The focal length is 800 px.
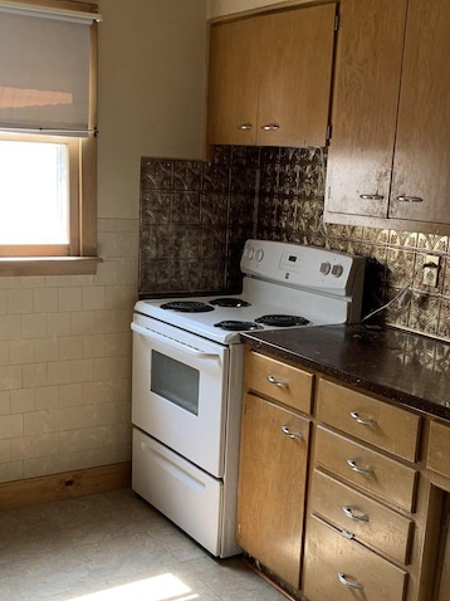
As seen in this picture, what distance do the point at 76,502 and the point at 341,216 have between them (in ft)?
5.92

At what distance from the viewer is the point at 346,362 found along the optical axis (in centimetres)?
264

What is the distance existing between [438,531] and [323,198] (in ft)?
5.59

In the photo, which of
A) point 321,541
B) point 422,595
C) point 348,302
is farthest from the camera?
point 348,302

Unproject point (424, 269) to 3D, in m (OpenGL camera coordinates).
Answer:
(0.76, 0.11, -3.08)

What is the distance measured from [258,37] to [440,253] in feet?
4.03

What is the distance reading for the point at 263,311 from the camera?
3601 mm

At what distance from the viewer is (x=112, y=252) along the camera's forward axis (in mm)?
3695

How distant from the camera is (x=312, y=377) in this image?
8.82 feet

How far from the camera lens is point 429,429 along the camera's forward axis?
2252 millimetres

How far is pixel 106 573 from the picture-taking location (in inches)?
120

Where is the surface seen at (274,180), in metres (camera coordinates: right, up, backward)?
(0.24, 0.57, -3.91)

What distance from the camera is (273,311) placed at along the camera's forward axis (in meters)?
3.62

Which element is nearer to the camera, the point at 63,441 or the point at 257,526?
the point at 257,526

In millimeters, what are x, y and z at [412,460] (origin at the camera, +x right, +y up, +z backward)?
(544, -464, -2297)

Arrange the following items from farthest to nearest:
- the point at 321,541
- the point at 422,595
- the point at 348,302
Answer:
the point at 348,302 → the point at 321,541 → the point at 422,595

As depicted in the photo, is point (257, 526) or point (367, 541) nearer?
point (367, 541)

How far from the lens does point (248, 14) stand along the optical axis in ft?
11.7

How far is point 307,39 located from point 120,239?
46.9 inches

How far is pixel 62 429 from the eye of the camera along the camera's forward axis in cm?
369

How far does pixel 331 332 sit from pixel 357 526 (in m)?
0.85

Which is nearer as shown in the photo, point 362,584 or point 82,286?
point 362,584

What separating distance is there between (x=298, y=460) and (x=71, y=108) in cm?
179
